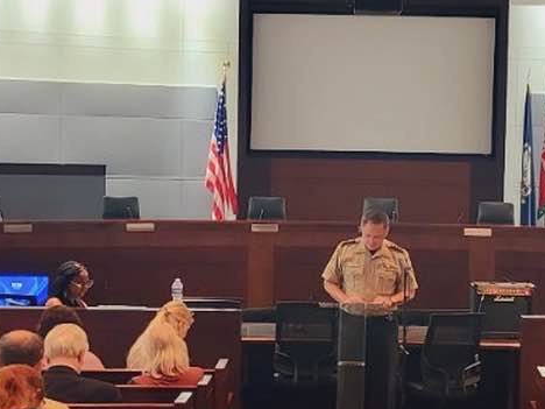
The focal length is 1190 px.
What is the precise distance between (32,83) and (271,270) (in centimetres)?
438

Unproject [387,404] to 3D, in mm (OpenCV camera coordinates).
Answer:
(694, 1215, 7186)

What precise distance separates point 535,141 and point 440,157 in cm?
120

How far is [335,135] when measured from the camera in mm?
14325

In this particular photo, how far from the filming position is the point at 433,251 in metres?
11.7

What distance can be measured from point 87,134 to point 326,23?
125 inches

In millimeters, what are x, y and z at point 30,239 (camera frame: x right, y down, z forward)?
(-2254, 328, 11420)

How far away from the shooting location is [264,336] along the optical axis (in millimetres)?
8591

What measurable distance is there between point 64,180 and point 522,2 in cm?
581

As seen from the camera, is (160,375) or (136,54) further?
(136,54)

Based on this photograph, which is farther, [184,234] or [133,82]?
[133,82]

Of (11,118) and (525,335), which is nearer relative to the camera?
(525,335)

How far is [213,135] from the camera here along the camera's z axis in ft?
44.2

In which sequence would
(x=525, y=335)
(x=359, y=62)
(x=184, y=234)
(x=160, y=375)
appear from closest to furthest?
(x=160, y=375), (x=525, y=335), (x=184, y=234), (x=359, y=62)

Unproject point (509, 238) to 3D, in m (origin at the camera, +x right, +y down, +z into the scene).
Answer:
(2.33, 0.33, 11.57)

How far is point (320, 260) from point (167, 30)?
4409 millimetres

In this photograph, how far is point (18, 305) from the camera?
27.5 feet

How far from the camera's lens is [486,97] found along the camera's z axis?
14199 mm

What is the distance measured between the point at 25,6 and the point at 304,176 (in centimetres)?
387

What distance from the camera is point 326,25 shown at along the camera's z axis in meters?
14.3

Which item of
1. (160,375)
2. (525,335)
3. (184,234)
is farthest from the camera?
(184,234)

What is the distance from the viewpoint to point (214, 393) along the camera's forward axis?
20.0 ft

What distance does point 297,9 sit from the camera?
47.1ft
